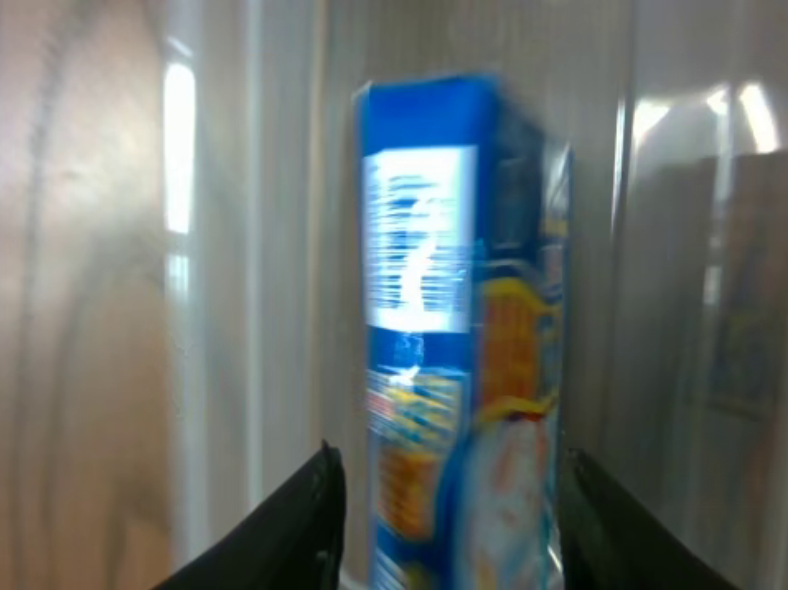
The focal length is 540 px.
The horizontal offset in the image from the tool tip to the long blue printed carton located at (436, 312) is 2 mm left.
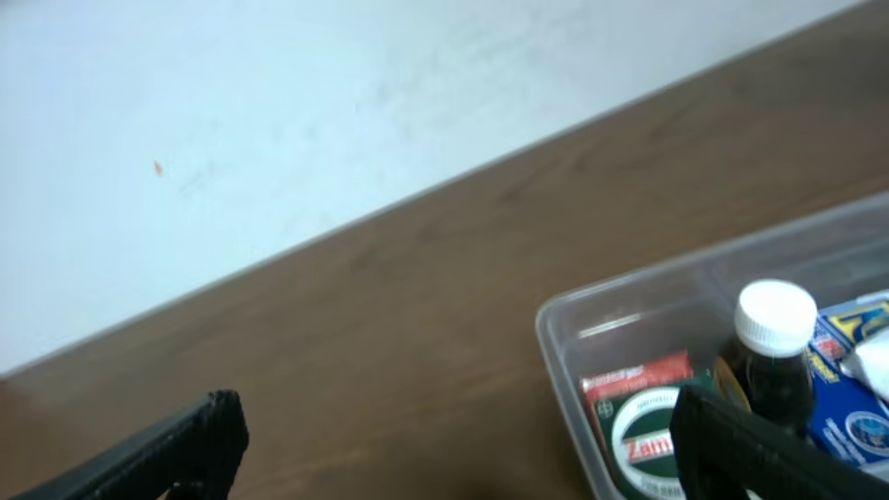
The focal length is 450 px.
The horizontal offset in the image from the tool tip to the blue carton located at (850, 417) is 211 mm right.
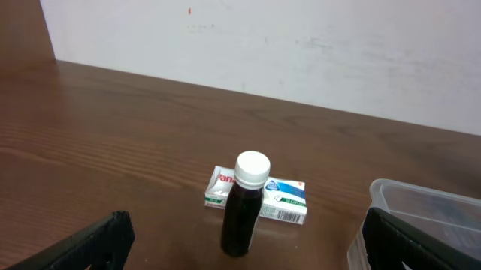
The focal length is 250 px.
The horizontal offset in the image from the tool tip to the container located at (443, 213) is 205 mm right.
